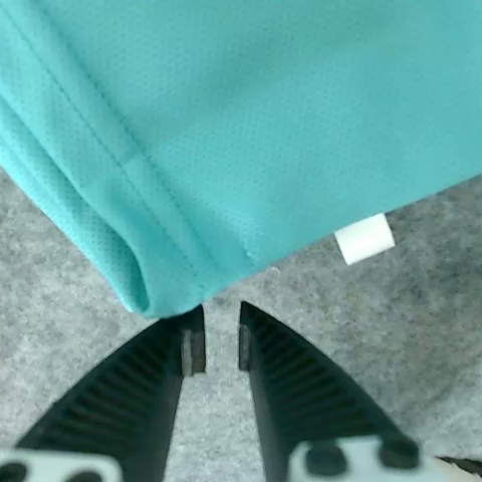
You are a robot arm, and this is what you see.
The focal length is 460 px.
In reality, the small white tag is 0.014 meters wide.
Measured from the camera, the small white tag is 0.127 meters away.
